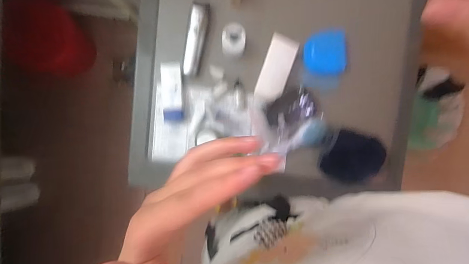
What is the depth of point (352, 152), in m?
0.579
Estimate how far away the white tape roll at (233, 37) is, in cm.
54.5
